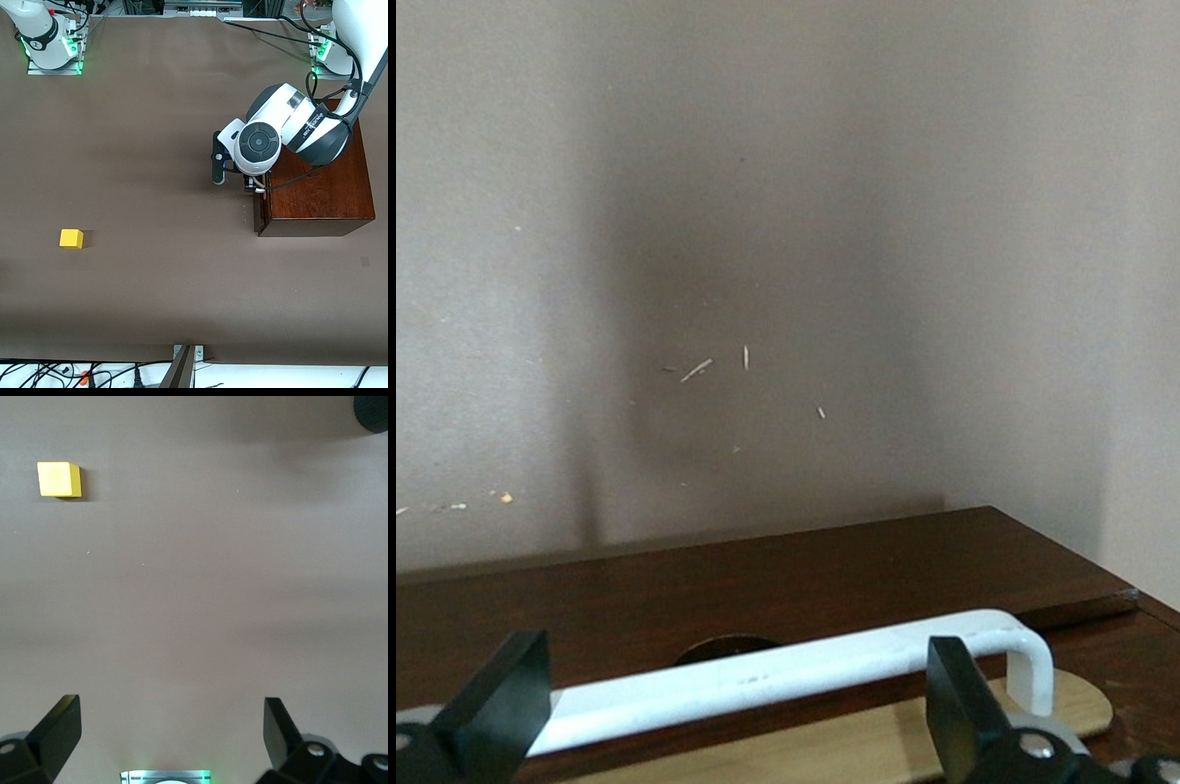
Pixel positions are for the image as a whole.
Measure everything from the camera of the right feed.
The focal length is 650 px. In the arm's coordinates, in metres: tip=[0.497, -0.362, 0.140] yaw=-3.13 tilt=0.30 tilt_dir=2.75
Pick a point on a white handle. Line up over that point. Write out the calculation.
White handle: at (792, 678)
Where the gripper would land: (737, 651)
Offset right in the picture ≈ 0.013 m
Offset up in the picture ≈ -0.007 m
Picture right, in the arm's axes = (cos(yaw), sin(yaw)) = (cos(-3.13), sin(-3.13)) = (-1.000, -0.012)
Picture up, in the arm's axes = (-sin(yaw), cos(yaw)) = (0.012, -1.000)
Move = offset right × picture right + offset up × picture up = 0.013 × (-1.000, -0.012) + (-0.007) × (0.012, -1.000) = (-0.013, 0.007) m
New position = tip + move = (0.497, -0.362) + (-0.013, 0.007) = (0.484, -0.355) m
Distance to move = √((-0.013)² + 0.007²) = 0.015 m
Lined up before moving (within 0.02 m)? 0.015 < 0.02, so yes
